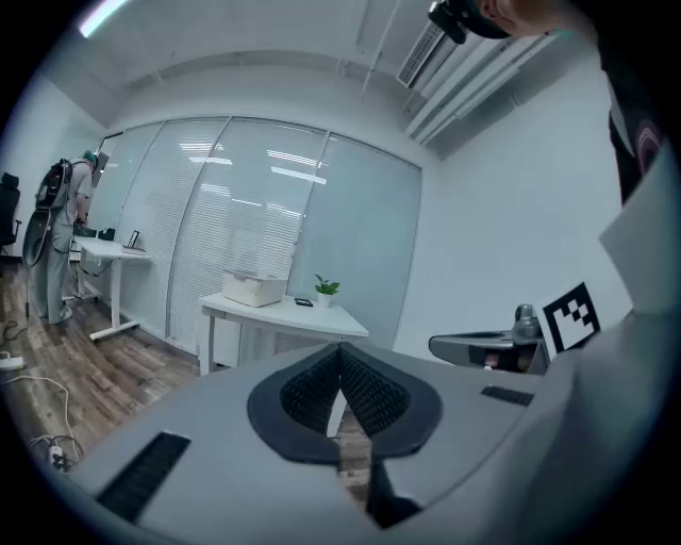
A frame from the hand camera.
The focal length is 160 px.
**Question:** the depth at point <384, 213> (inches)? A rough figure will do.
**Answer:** Approx. 57 inches.

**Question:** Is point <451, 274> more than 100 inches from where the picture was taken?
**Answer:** No.

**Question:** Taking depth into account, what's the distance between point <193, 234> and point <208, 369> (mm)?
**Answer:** Approx. 1142 millimeters.

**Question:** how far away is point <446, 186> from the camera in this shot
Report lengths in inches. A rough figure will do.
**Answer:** Approx. 58 inches.

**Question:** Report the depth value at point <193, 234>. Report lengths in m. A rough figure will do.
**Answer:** Approx. 1.10 meters.

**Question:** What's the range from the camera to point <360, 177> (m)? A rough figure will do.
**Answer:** Approx. 1.40 meters.

